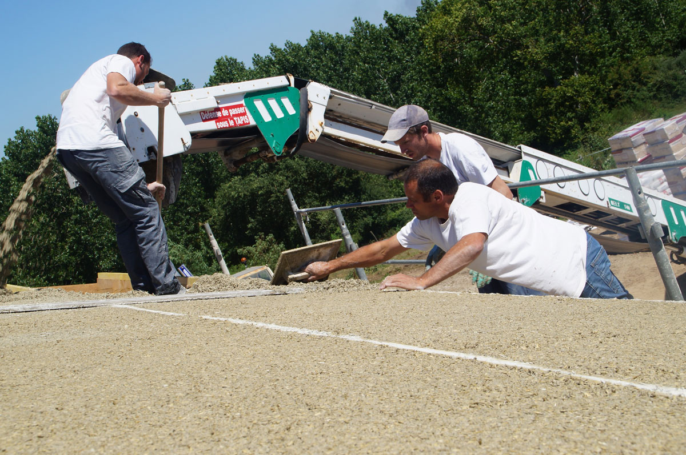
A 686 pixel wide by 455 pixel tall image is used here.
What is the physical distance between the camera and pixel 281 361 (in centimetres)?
223

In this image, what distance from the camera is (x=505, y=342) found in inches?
95.3

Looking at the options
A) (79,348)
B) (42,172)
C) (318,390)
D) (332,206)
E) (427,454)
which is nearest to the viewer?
(427,454)

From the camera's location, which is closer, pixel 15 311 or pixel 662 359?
pixel 662 359

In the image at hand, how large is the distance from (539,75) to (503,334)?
1195 inches

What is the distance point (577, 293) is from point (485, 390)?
2.05m

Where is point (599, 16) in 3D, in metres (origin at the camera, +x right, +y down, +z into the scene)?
(13.53, -11.13, 30.22)

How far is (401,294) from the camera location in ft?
13.7

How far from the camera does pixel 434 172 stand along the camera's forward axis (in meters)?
3.32

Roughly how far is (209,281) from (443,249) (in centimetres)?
251

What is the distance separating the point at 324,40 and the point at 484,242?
36.2 m

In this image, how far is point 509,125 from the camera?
27.8 m

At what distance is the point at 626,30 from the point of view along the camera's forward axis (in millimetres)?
29656

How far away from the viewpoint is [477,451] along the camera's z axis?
1.35m

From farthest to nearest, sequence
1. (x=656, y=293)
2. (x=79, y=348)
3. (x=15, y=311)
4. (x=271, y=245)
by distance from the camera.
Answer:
(x=271, y=245) > (x=656, y=293) > (x=15, y=311) > (x=79, y=348)

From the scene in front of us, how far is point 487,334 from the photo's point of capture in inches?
103

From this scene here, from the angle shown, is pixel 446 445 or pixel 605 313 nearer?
pixel 446 445

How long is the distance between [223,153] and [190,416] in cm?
421

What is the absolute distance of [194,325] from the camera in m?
3.06

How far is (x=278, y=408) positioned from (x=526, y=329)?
4.64ft

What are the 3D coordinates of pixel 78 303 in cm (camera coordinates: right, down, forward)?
(-184, 53, 399)

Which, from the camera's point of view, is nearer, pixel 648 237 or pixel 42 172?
pixel 648 237

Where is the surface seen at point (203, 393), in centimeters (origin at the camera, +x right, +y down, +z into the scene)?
(-45, 53, 184)
